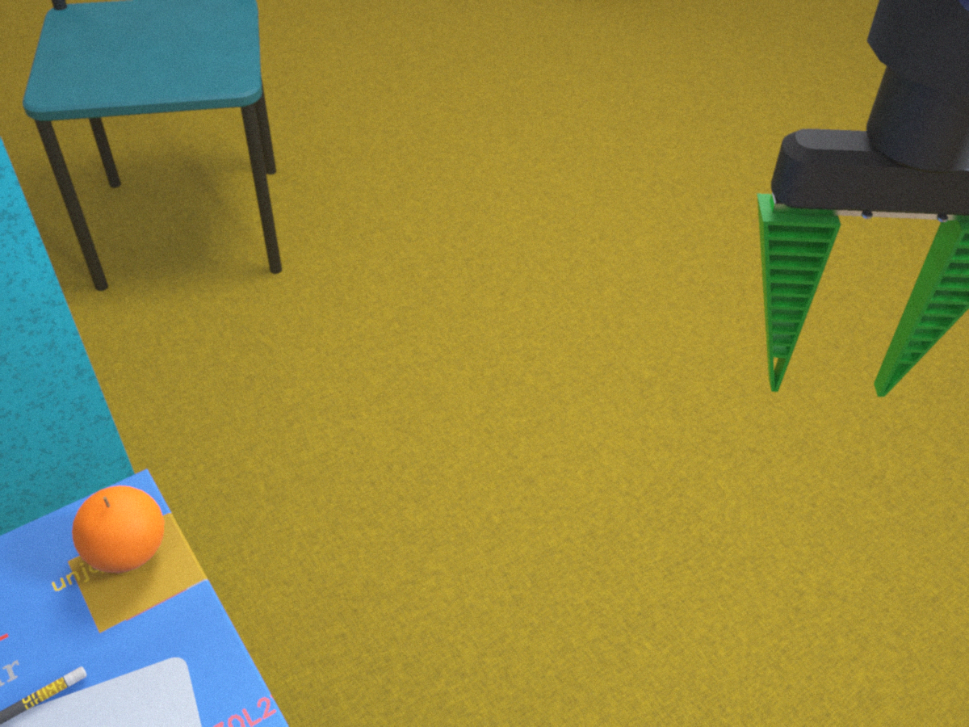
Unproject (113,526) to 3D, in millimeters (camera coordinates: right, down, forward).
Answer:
(-259, 113, 669)

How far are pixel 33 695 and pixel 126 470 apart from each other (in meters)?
0.505

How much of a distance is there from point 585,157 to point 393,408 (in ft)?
3.218

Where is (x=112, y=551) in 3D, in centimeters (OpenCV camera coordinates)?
(-25.9, 13.1, 66.9)

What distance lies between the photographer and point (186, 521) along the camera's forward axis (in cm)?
171.1

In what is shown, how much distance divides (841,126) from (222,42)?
1665mm

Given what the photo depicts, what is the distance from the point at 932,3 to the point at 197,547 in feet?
5.082

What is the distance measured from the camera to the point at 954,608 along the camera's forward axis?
163.2 cm

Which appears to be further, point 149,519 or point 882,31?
point 149,519

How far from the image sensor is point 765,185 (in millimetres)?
2447

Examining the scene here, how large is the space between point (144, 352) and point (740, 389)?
1232 millimetres

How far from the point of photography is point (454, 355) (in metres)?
2.007

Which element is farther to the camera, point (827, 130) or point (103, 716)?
point (103, 716)

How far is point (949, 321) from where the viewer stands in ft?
1.603

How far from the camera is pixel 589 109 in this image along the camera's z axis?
2668 millimetres

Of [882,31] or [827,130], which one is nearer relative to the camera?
[882,31]

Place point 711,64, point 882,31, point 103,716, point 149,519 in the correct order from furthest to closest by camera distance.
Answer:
1. point 711,64
2. point 149,519
3. point 103,716
4. point 882,31

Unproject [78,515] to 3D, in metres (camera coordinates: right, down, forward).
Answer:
(-0.287, 0.108, 0.679)

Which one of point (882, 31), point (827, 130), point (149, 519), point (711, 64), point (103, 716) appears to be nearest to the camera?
point (882, 31)

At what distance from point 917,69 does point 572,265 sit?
185.1 cm

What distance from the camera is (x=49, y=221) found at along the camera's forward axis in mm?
2272

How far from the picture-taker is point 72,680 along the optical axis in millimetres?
641

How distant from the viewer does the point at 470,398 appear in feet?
6.323
